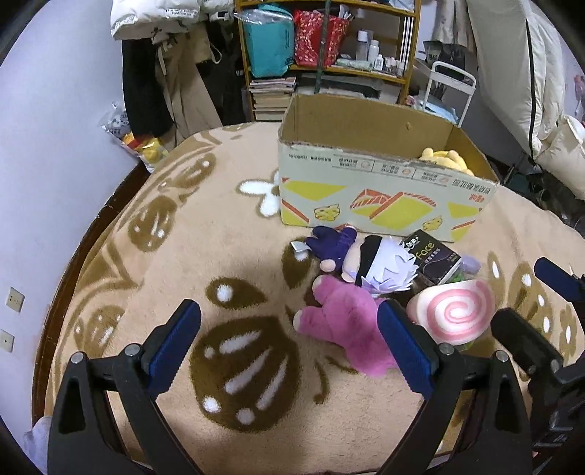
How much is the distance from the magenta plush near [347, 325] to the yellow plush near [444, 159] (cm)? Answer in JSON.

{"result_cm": 24.3}

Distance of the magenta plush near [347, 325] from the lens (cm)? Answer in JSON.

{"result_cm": 17.2}

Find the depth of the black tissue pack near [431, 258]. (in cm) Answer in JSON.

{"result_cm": 20.0}

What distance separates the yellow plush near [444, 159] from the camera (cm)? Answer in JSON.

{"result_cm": 23.2}

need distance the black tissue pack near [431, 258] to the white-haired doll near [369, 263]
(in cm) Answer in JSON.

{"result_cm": 8.0}

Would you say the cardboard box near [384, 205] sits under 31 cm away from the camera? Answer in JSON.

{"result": true}

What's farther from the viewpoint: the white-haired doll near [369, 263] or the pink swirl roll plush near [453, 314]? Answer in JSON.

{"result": "white-haired doll"}

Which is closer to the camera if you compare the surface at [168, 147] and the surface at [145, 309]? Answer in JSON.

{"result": "surface at [145, 309]"}

